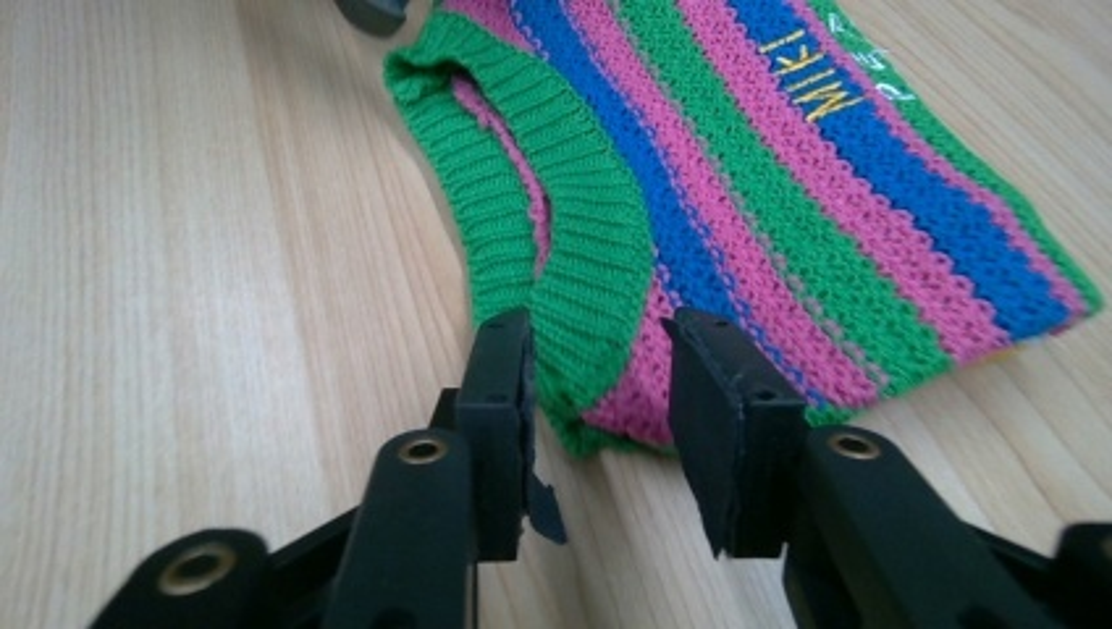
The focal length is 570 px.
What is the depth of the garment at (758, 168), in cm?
14.9
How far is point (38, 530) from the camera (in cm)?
10.9
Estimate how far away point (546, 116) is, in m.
0.155
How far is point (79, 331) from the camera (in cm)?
12.8
